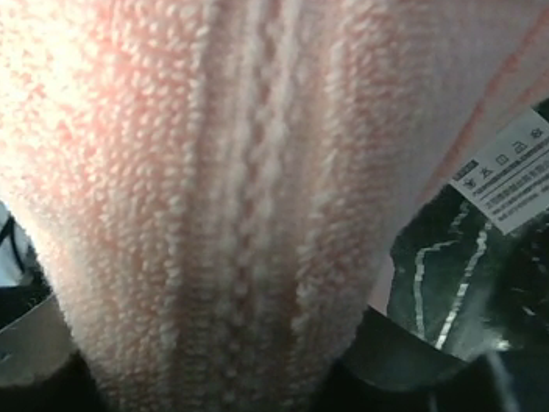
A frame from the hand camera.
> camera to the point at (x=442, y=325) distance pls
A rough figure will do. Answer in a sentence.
The range from the camera to the point at (x=442, y=325) is 12 in.
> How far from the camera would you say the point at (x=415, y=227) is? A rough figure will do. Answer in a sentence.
The point at (x=415, y=227) has a depth from the camera of 12 in.
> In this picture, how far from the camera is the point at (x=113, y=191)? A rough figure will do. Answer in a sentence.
The distance from the camera to the point at (x=113, y=191) comes out to 2 in.
